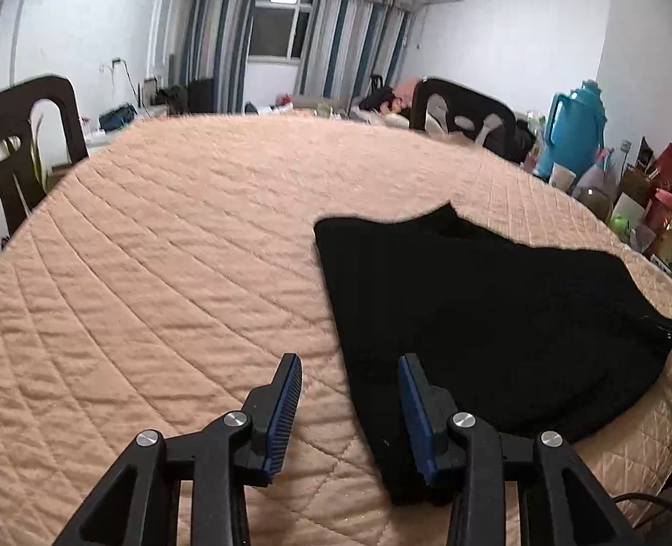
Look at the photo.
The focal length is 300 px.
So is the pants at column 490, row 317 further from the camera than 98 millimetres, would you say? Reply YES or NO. YES
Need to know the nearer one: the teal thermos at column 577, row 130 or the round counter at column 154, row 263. The round counter
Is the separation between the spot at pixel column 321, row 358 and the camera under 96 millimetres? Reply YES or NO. NO
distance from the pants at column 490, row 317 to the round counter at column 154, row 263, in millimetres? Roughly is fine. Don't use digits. Two hundred twenty-three millimetres
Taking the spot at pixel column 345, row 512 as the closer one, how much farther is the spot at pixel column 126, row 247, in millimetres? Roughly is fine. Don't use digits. Ninety-nine millimetres
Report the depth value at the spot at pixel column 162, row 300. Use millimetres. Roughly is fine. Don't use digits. One hundred fifty-eight millimetres
